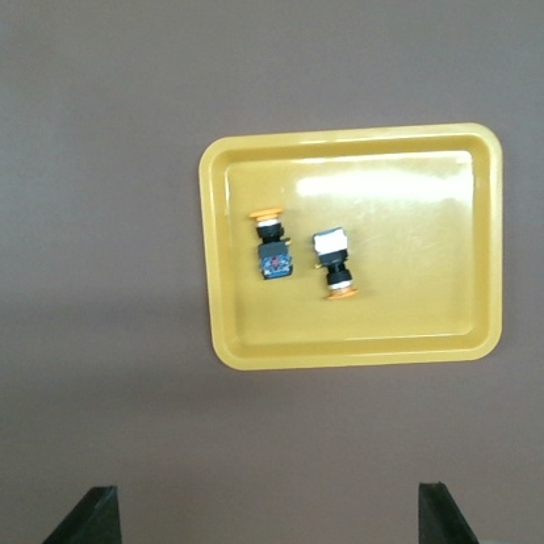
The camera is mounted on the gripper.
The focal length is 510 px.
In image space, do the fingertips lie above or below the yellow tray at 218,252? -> Below
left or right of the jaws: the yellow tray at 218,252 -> Left
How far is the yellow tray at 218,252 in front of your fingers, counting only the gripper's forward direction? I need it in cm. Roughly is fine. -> Roughly 43 cm
